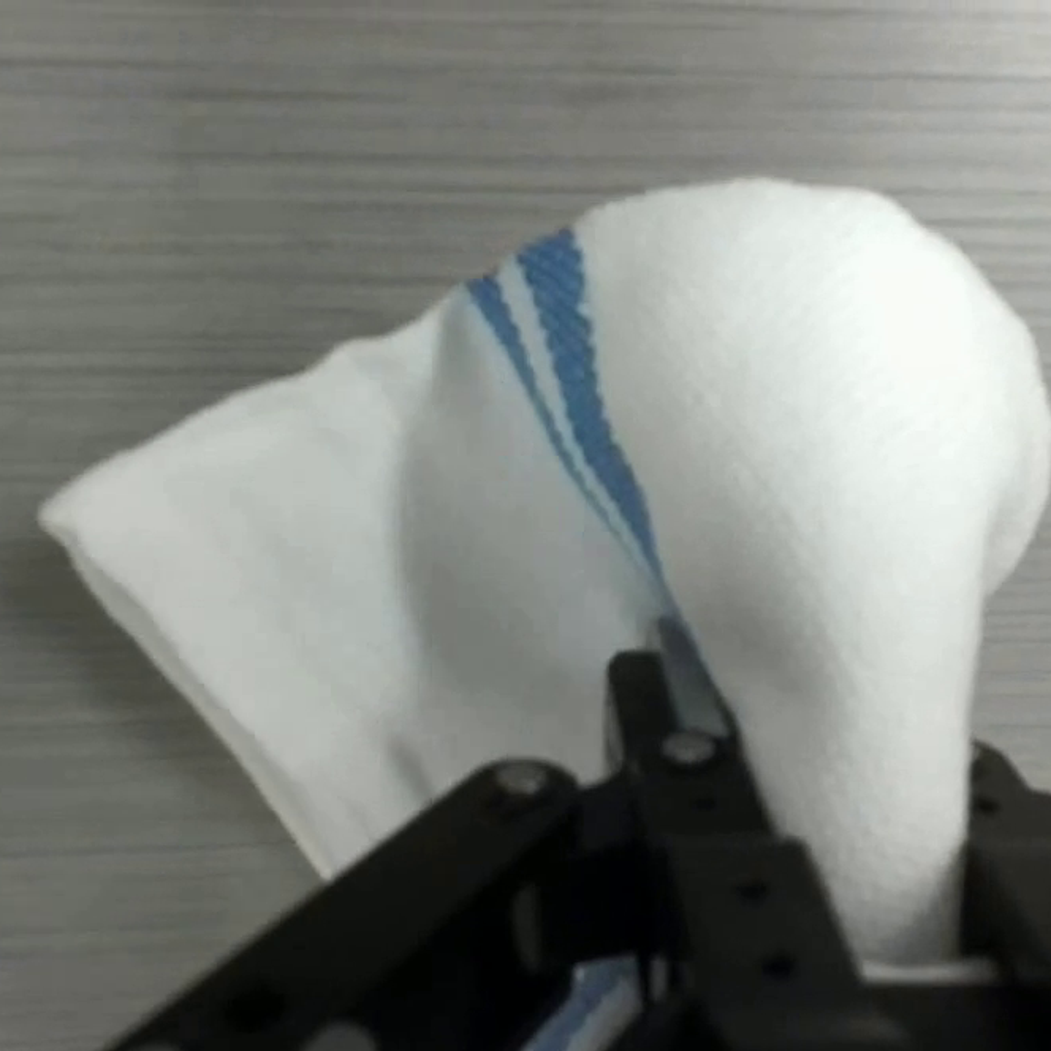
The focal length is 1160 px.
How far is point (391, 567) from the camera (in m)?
0.17
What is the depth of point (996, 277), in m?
0.18
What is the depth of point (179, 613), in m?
0.17
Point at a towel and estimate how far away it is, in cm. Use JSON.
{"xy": [698, 429], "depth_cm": 13.1}
